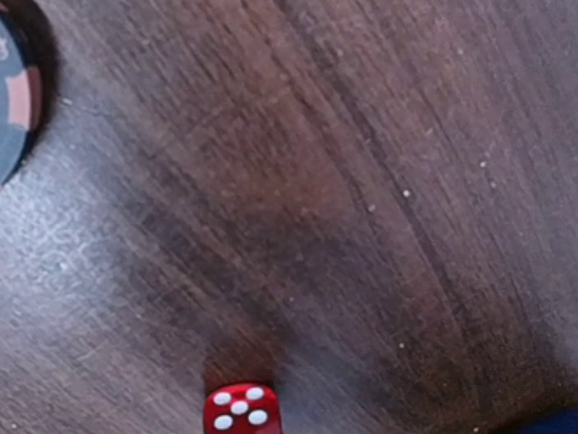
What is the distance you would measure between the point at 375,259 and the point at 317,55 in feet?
0.132

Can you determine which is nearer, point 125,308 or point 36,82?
point 36,82

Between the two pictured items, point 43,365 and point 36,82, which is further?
point 43,365

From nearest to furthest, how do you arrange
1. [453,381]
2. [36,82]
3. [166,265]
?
[36,82] < [166,265] < [453,381]

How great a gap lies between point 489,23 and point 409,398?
0.282 ft

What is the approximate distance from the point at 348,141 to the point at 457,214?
0.092 feet

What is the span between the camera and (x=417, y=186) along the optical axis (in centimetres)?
8.9

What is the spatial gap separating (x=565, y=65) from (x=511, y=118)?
0.017 metres

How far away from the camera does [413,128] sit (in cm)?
8.4

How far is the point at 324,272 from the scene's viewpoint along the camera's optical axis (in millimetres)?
93

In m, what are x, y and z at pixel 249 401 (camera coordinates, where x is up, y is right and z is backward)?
(-0.039, -0.008, -0.098)

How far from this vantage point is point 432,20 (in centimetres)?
7.6

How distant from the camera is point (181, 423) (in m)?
0.105

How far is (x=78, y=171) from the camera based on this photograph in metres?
0.077

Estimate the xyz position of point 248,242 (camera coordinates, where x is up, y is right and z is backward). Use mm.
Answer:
(-5, -7, -88)

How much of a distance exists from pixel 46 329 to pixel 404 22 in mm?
89

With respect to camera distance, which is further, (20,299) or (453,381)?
(453,381)

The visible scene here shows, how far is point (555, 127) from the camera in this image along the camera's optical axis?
0.291ft

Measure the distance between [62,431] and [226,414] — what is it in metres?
0.043

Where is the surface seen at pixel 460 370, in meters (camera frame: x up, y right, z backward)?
(-0.037, 0.043, -0.112)

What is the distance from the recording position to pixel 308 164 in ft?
0.273

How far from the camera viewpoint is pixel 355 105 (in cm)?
8.0

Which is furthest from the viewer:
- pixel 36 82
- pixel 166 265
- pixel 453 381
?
pixel 453 381
